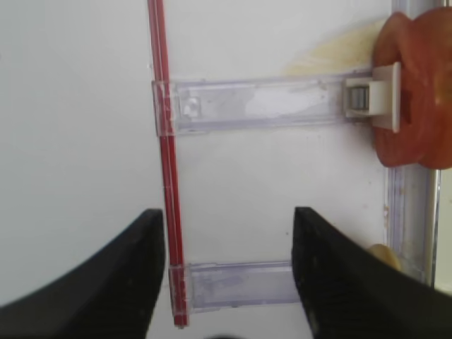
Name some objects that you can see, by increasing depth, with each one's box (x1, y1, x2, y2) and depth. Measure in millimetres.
1. red tomato: [374, 13, 436, 167]; 198 mm
2. white plastic clip: [343, 62, 401, 133]; 204 mm
3. red rod: [148, 0, 189, 328]; 239 mm
4. yellow object: [284, 20, 384, 76]; 242 mm
5. clear plastic container: [153, 71, 439, 316]; 256 mm

